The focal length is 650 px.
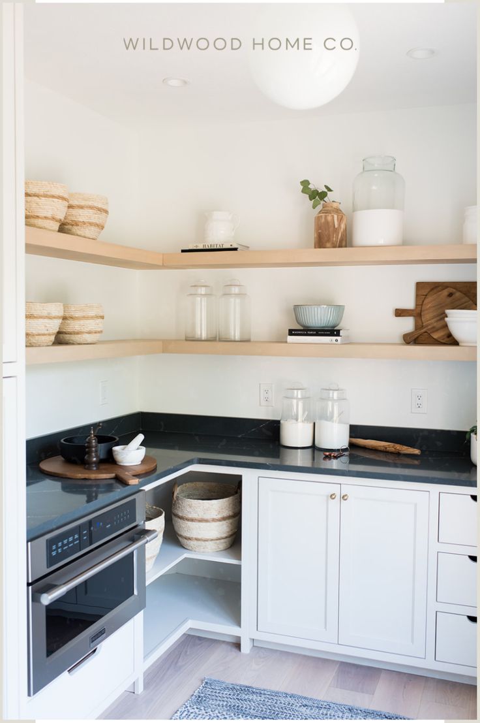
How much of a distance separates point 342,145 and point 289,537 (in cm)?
182

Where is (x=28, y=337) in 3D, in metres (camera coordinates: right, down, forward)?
(-0.75, -0.08, 2.32)

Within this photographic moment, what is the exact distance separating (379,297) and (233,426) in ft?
3.19

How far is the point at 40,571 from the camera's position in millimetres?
1890

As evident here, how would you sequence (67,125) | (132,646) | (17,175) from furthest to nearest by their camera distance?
1. (67,125)
2. (132,646)
3. (17,175)

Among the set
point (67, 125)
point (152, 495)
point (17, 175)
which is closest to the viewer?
point (17, 175)

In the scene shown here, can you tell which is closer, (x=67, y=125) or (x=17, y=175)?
(x=17, y=175)

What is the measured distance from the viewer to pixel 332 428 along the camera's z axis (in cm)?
296

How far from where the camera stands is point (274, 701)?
246 cm

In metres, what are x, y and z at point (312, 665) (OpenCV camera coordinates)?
(0.30, 1.27, 2.73)

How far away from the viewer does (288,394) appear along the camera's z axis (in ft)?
10.5

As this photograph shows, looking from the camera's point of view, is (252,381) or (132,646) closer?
(132,646)

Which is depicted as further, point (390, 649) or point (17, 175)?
point (390, 649)

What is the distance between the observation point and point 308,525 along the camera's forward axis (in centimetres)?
270

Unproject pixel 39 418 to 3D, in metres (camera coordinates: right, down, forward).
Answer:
(-0.85, 0.24, 2.76)

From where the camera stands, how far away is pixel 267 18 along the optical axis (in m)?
1.49

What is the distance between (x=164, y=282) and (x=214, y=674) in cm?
190

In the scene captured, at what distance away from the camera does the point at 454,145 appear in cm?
293

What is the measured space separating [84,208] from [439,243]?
1572 mm

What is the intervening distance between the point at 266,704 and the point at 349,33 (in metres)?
2.24

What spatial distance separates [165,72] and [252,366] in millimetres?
1418

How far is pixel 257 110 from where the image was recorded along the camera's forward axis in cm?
302

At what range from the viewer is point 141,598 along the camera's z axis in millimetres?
2418
